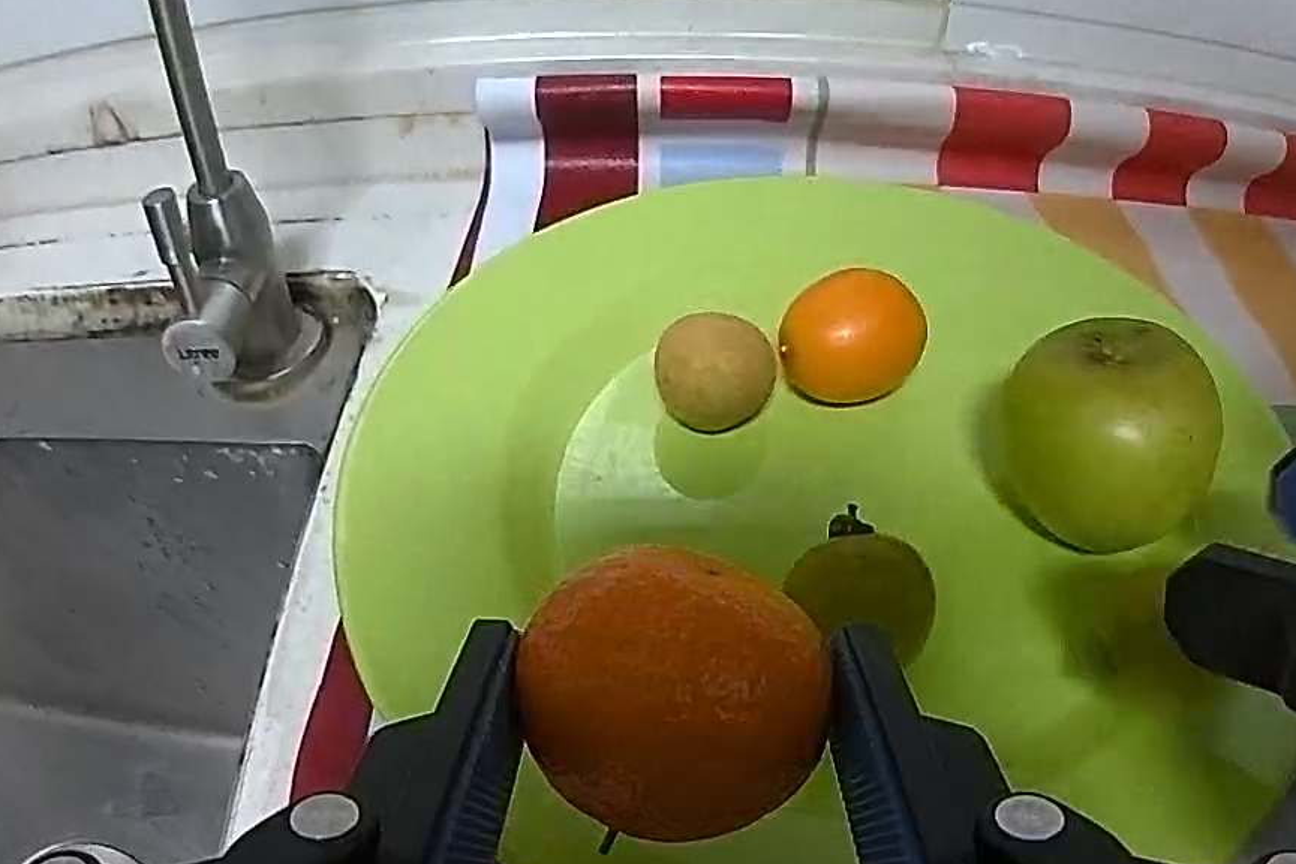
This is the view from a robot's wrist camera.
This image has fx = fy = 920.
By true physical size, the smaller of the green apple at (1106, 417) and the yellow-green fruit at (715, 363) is the yellow-green fruit.
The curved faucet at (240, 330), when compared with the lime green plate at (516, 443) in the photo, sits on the left.
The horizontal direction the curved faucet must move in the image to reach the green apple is right.
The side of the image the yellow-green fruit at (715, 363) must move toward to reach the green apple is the right.
